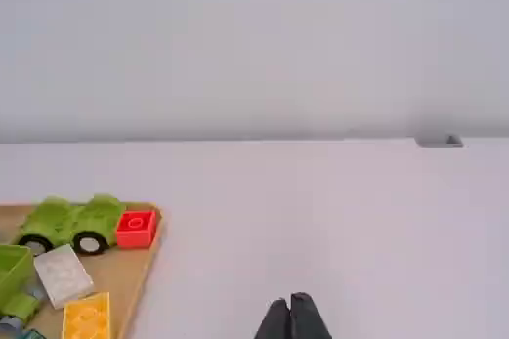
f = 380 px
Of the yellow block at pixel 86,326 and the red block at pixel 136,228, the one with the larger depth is the red block.
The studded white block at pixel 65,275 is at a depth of 32.3 cm.
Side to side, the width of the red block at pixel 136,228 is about 3.6 cm.
